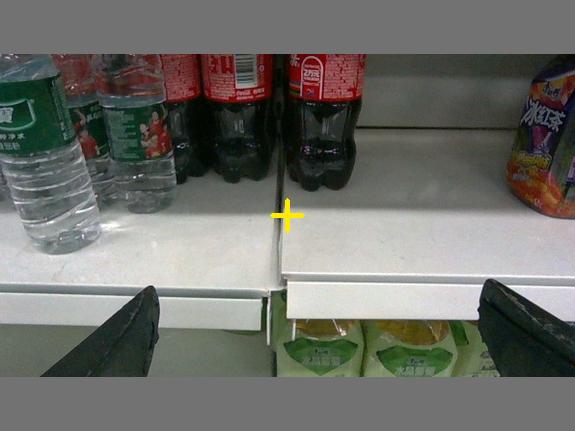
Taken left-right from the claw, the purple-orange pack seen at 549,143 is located 243 millimeters right.
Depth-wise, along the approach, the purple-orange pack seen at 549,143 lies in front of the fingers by 275 millimeters.
